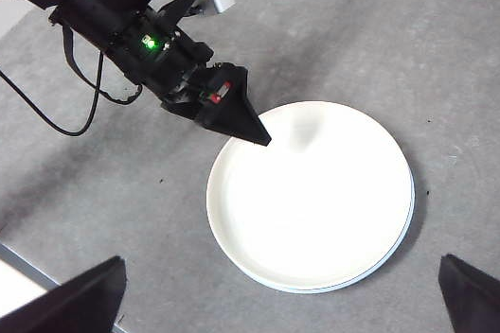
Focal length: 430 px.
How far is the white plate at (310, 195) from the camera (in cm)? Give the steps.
Actual span ≈ 20.1 cm
Edge pixels: (232, 261), (390, 134)
Span in the image = √((390 - 232)² + (261 - 134)²) = 203 px
Depth = focal length · actual span / span in the image = 430 · 20.1 / 203 = 42.6 cm
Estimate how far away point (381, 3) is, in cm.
57.3
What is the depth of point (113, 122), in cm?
57.1
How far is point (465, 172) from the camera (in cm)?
42.3
